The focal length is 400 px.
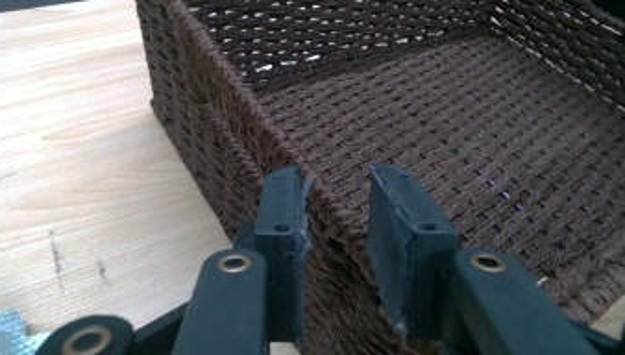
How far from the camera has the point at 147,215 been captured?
0.243 m

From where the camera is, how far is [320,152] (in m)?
0.289

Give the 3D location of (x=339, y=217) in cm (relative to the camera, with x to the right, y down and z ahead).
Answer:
(0.7, 1.1, 10.9)

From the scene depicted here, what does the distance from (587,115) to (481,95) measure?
0.095 m

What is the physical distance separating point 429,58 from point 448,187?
0.161m

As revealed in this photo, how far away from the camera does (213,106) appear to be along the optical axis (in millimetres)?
182

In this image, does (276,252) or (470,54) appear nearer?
(276,252)

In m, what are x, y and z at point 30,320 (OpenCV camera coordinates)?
(-0.142, 0.072, 0.194)

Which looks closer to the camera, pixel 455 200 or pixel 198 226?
pixel 198 226

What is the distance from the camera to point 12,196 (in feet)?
0.774

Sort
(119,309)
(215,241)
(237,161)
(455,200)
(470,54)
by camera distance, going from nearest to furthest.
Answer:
1. (237,161)
2. (119,309)
3. (215,241)
4. (455,200)
5. (470,54)

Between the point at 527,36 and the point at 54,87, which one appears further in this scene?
the point at 527,36

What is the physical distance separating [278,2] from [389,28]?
4.73 inches

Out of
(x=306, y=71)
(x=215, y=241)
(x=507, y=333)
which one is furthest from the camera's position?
(x=306, y=71)

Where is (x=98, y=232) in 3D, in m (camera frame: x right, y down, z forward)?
(-0.126, 0.032, 0.230)

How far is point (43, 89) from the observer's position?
0.979ft

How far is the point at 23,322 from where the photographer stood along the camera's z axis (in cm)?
19.2

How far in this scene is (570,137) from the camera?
1.123 feet

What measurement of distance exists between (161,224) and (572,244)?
26.5cm

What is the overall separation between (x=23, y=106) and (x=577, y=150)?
0.432m

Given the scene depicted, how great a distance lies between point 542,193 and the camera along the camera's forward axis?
297 millimetres

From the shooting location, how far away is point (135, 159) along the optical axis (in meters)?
0.268

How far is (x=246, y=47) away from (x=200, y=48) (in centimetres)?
13.7
